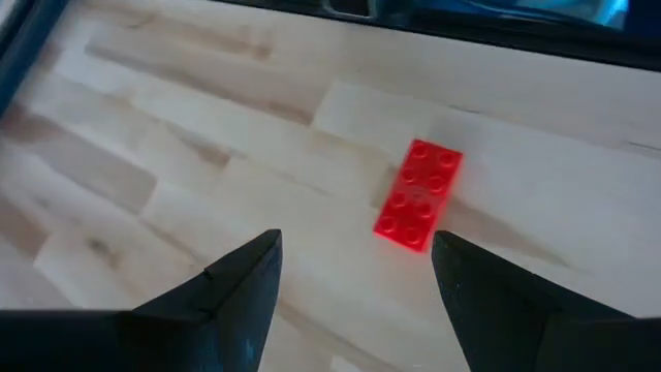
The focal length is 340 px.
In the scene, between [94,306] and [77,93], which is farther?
[77,93]

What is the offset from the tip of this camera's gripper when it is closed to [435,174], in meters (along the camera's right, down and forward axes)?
(0.050, -0.028, 0.086)

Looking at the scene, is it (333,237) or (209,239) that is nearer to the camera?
(333,237)

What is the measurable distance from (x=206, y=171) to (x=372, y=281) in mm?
170

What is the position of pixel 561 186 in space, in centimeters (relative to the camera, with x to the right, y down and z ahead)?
(13.2, -0.2, 19.1)

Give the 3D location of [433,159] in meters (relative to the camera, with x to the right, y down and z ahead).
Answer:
(0.060, -0.018, 0.199)

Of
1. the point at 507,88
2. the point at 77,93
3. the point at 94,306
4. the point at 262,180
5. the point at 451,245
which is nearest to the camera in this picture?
the point at 451,245

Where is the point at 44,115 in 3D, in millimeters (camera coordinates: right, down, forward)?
(-348, -89, 401)

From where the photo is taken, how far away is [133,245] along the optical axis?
0.962ft

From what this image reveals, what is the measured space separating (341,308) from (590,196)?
0.159m

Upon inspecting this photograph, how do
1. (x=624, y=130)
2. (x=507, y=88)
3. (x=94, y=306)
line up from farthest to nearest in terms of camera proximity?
(x=94, y=306) > (x=507, y=88) > (x=624, y=130)

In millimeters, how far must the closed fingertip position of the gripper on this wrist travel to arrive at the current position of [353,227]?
118

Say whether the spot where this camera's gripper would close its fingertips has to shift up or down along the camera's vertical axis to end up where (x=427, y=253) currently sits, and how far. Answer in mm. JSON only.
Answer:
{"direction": "down", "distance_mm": 21}

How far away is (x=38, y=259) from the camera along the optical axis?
333 millimetres

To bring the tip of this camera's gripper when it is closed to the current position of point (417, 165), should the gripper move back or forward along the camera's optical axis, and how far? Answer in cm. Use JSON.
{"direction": "forward", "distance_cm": 9.1}

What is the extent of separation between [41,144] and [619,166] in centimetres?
53.9

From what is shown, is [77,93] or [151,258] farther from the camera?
[77,93]

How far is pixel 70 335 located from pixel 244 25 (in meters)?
0.339

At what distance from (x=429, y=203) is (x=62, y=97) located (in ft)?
1.470

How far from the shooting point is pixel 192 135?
0.304 m

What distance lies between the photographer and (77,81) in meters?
0.395

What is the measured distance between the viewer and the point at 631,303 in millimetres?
166

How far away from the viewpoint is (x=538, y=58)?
0.216 m

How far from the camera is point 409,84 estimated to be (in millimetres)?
242

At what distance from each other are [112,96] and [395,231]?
1.144 ft

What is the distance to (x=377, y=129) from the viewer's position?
0.792ft

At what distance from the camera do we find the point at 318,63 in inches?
10.88
